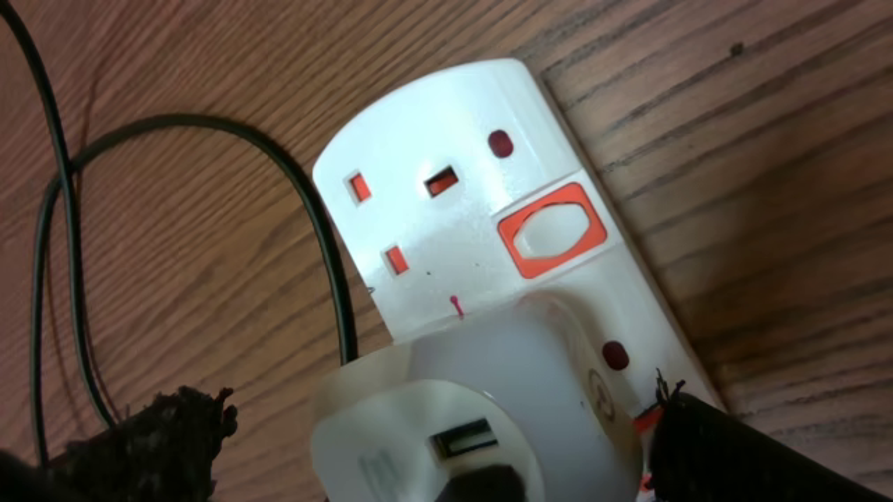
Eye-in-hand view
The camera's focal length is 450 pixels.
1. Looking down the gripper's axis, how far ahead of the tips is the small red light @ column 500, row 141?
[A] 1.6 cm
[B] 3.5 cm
B
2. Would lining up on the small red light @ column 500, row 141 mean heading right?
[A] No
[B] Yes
B
